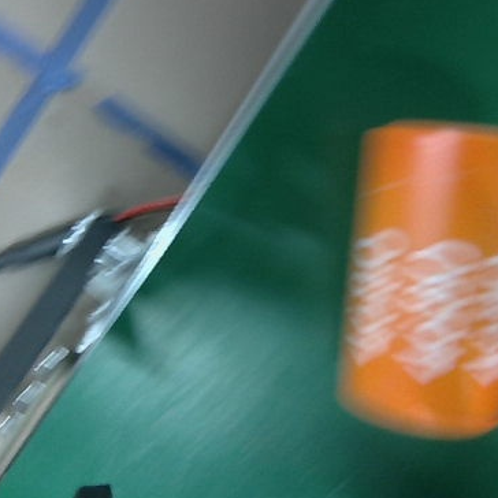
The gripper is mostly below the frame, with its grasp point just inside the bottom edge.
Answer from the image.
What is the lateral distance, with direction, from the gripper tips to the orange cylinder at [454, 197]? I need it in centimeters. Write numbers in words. Right: four centimetres
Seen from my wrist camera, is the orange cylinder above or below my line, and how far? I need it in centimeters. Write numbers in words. Up: eight centimetres
